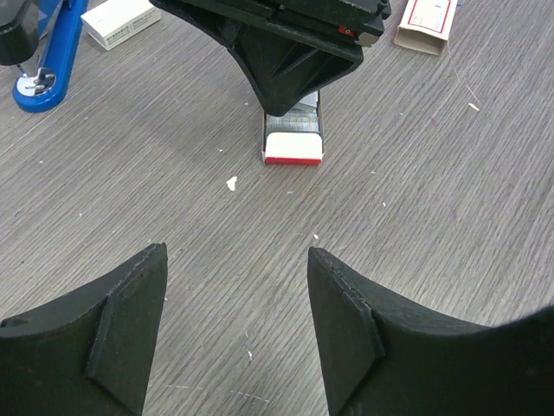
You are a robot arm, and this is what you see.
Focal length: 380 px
the bright-blue stapler at (49, 61) depth estimate = 0.268 m
viewer distance to the small white-and-red tray at (292, 144) = 0.236 m
3D distance between the red-and-white staple box at (426, 22) and the spot at pixel (17, 206) = 0.321 m
depth reading for the red-and-white staple box at (426, 22) = 0.298 m
the bright-blue stapler at (49, 61) to the spot at pixel (446, 29) straight line = 0.303 m
